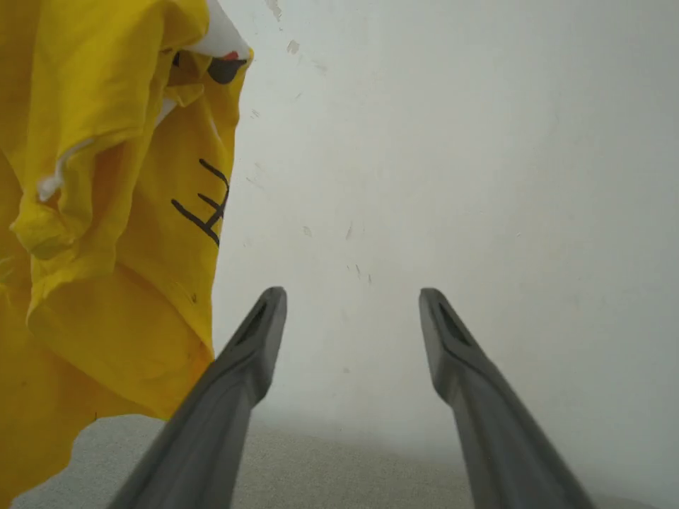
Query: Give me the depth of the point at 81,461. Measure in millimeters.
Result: 371 millimeters, roughly.
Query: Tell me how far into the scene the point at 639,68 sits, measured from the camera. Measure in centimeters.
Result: It's about 35.9 centimeters away.
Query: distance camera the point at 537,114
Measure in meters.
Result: I'd say 0.397 meters.
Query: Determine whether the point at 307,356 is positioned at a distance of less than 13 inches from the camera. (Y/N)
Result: N
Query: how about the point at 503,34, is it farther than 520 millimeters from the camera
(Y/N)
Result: N
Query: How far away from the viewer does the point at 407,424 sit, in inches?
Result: Close to 20.3 inches.
